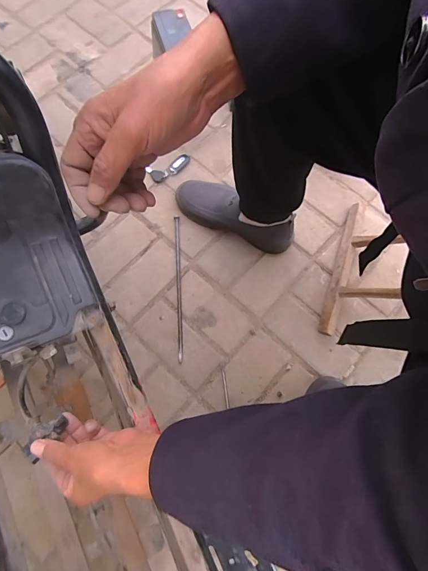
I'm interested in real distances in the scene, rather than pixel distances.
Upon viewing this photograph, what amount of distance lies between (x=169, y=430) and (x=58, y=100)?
3.048 feet

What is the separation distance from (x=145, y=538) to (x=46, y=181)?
0.547 metres

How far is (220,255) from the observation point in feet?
2.576

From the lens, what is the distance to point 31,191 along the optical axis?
39.4 centimetres

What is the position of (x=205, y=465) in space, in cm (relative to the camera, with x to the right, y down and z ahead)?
(-0.8, 14.0, 25.6)

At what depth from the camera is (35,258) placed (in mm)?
419

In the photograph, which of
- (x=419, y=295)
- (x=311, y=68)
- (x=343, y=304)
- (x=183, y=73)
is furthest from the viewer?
(x=343, y=304)

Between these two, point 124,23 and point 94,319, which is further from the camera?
point 124,23

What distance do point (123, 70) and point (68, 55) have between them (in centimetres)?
16.7

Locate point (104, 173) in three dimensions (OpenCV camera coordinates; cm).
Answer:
(-8.4, -8.5, 24.5)

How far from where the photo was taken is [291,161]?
19.66 inches

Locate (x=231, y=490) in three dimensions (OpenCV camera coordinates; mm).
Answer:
(11, 147, 239)

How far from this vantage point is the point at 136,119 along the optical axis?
23.0 centimetres

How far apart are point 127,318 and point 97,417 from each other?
21.3cm

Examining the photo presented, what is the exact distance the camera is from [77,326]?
41.2 centimetres

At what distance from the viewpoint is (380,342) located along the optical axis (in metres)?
0.390

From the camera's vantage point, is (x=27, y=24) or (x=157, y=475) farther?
(x=27, y=24)

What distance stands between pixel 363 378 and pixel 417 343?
438mm

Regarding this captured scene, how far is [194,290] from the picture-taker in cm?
75.3

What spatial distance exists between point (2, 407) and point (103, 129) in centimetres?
63.3

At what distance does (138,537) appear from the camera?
0.508m

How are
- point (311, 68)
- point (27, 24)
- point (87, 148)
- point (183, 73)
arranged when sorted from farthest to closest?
point (27, 24) → point (311, 68) → point (87, 148) → point (183, 73)

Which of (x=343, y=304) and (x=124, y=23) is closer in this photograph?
(x=343, y=304)
